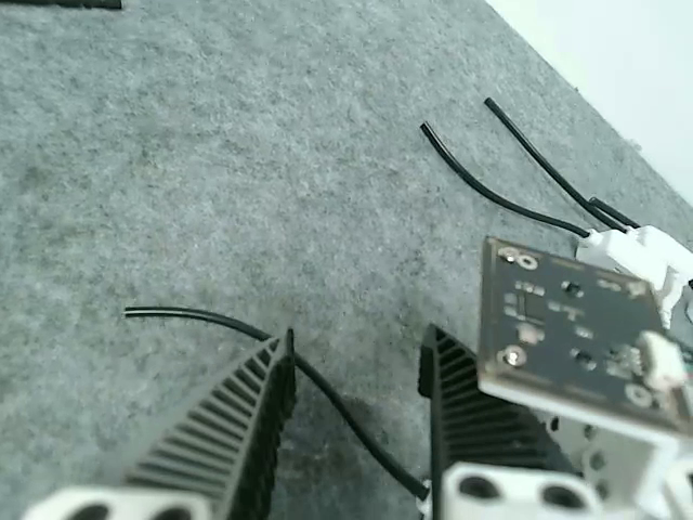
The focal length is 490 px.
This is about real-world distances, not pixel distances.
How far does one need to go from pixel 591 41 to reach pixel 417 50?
17.0 cm

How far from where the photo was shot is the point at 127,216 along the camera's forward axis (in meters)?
0.177

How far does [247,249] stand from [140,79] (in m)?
0.083

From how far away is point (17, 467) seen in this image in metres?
0.134

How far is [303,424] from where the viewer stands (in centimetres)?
18.3

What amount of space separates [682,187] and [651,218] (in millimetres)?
58

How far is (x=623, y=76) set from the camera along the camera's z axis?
40.6cm

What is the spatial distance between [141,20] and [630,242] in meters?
0.318

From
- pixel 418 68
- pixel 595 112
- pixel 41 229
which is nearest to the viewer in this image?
pixel 41 229

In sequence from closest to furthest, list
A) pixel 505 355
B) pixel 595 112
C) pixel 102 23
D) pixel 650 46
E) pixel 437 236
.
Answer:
pixel 505 355 → pixel 102 23 → pixel 437 236 → pixel 650 46 → pixel 595 112

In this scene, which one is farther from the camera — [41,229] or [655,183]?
[655,183]

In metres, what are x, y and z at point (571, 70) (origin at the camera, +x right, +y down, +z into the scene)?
(0.193, -0.162, 0.415)

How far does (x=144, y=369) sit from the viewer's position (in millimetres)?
161

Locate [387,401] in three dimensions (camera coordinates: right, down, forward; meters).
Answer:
(0.018, 0.059, 0.208)

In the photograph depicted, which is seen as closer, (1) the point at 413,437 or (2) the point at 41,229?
(2) the point at 41,229

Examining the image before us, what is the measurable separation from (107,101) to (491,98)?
26.6cm

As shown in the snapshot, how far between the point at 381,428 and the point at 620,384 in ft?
0.360

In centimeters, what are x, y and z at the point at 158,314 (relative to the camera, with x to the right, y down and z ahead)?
(-6.4, 1.8, 17.0)

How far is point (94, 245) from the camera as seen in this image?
16.7cm

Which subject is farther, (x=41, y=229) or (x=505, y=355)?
(x=41, y=229)

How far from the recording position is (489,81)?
0.365 m

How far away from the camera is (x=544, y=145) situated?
376mm

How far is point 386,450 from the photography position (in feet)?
0.651
